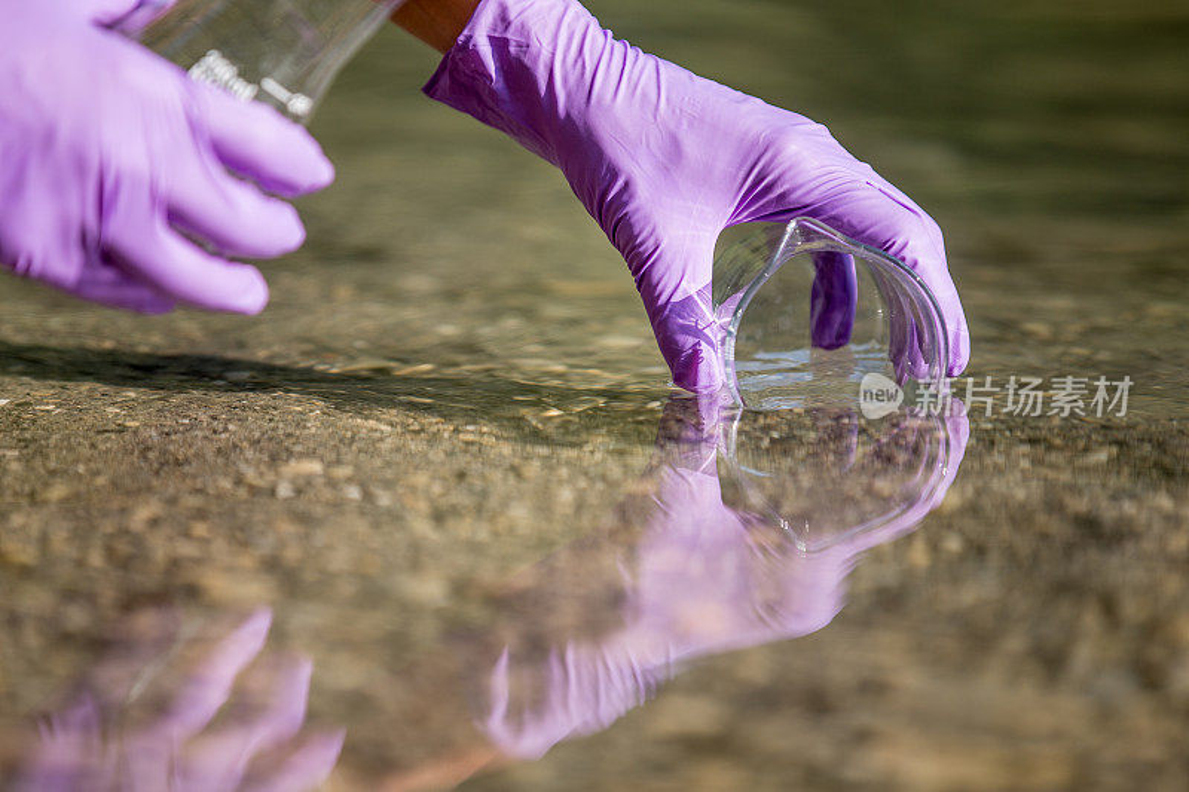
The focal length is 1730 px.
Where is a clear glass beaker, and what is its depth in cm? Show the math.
Position in the image: (821, 318)
Opposite edges: (714, 289), (945, 351)
Apparent span = √((945 - 714)² + (351 - 289)²) = 239 px
Actual span ≈ 8.0 cm
Depth = focal length · actual span / apparent span = 1730 · 8.0 / 239 = 57.9 cm
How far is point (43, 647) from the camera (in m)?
0.417
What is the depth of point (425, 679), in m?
0.408
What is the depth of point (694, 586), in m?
0.448
